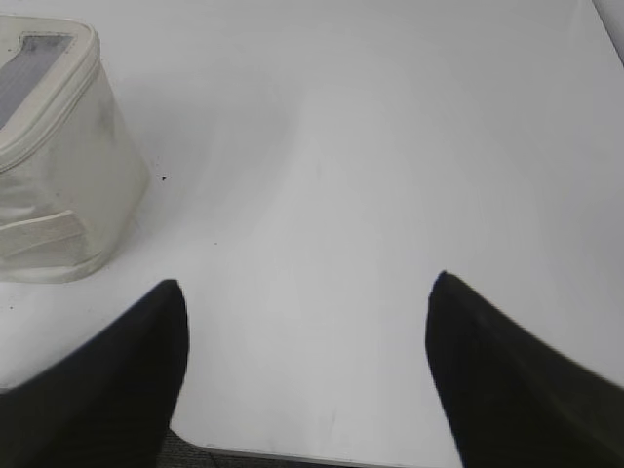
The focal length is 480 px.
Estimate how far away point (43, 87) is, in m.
0.29
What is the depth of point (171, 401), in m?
0.11
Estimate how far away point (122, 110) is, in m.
0.48
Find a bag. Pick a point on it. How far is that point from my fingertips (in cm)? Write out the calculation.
Where the fingertips would meet: pixel (309, 316), depth ≈ 12.1 cm
Bag: pixel (58, 166), depth ≈ 29.6 cm
Ahead = object depth - fingertip depth = 29.6 - 12.1 = 17.5 cm
Right of the fingertips ≈ -15.6 cm
Down from the fingertips ≈ -5.6 cm
Straight-line distance = √(ahead² + right² + down²) = √(17.5² + (-15.6)² + (-5.6)²) = 24.1 cm
